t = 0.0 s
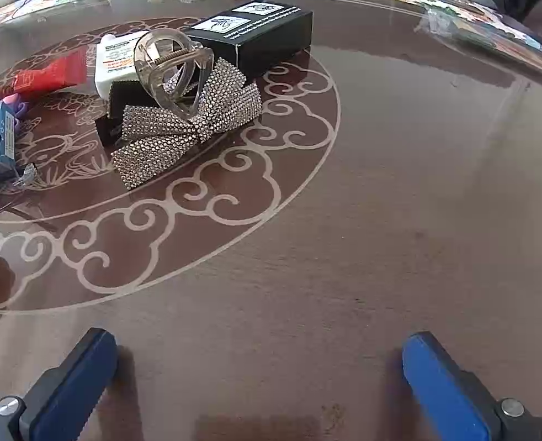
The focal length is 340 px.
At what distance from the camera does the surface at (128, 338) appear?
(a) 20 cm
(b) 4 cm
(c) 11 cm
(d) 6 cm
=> c
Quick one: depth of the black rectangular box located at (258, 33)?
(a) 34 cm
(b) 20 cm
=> b
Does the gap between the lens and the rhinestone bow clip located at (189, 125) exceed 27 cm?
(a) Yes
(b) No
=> b
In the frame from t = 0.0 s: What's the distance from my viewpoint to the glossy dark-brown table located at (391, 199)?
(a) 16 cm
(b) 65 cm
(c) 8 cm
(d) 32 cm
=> a
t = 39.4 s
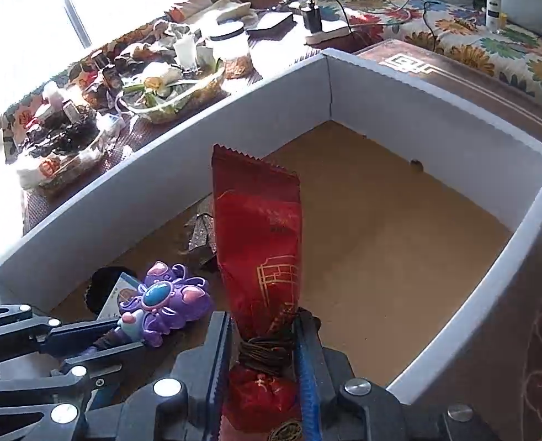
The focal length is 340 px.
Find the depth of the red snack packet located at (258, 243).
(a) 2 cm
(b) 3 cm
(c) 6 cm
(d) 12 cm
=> d
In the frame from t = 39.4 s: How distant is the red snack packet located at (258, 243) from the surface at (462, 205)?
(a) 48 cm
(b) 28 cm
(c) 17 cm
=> b
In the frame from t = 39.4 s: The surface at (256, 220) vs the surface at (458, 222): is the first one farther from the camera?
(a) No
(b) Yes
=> a
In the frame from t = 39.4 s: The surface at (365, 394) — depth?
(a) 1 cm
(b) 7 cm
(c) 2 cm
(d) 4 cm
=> b
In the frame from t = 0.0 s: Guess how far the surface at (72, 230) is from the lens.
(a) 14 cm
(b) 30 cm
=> a
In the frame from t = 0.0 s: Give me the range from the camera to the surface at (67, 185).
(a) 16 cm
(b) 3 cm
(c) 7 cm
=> a
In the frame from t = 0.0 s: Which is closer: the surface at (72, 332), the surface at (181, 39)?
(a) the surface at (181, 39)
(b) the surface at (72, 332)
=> b
